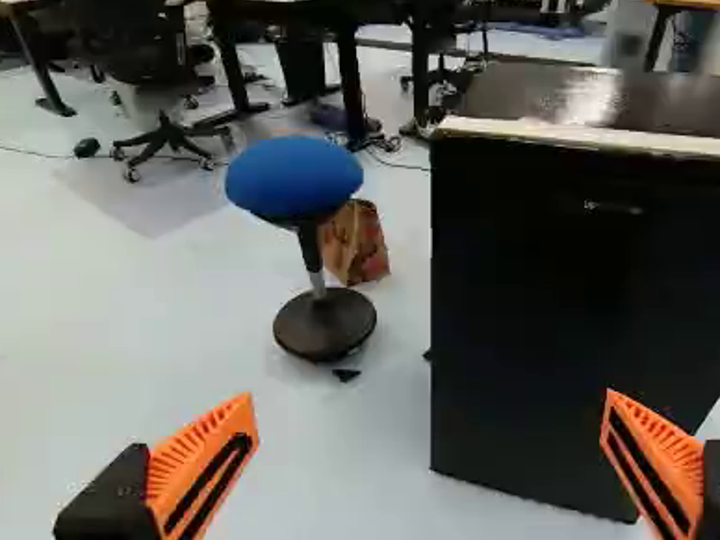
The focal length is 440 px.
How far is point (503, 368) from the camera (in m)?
0.749
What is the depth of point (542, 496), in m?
0.953
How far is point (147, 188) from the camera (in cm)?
221.0
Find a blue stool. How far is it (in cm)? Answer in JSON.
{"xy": [292, 180], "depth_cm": 93.2}
